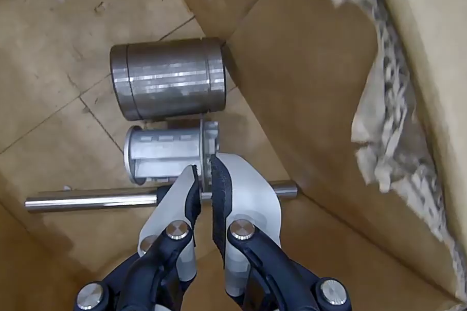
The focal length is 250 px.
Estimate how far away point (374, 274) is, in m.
0.12
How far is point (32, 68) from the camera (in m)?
0.18
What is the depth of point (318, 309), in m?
0.07
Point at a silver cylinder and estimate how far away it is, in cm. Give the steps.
Position in the image: (169, 78)
Endpoints: (113, 83), (225, 74)
Span in the image = sqrt((225 - 113)**2 + (83 - 74)**2) = 112 px
True span ~ 6.7 cm
Depth = focal length * true span / span in the image = 250 * 6.7 / 112 = 15.0 cm
